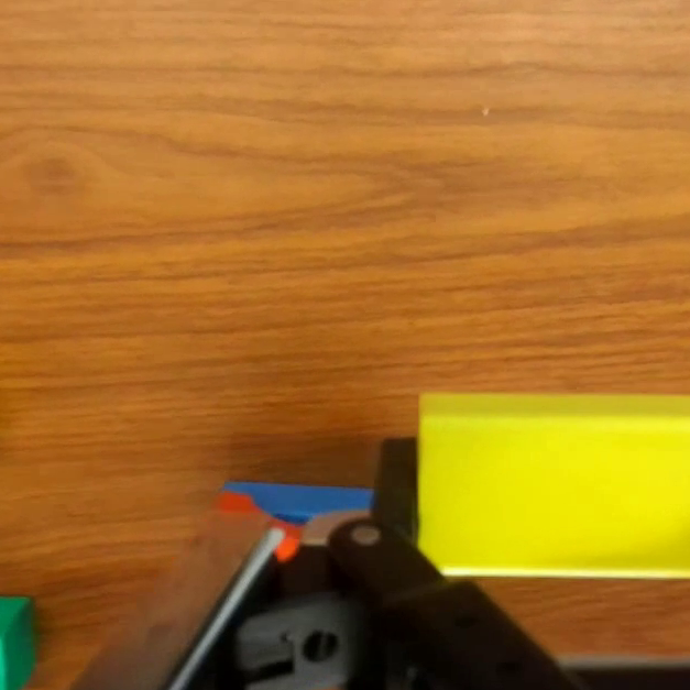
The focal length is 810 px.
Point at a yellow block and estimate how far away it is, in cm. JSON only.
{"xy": [593, 485], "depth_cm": 14.5}
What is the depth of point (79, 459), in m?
0.284
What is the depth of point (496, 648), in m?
0.089
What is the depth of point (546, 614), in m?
0.318
